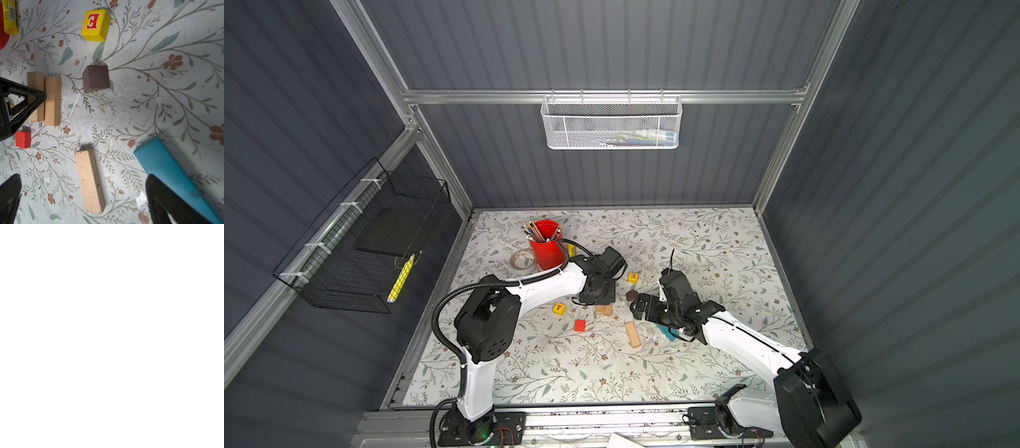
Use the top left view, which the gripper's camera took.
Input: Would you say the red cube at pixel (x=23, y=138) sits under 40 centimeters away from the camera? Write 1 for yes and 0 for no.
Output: 1
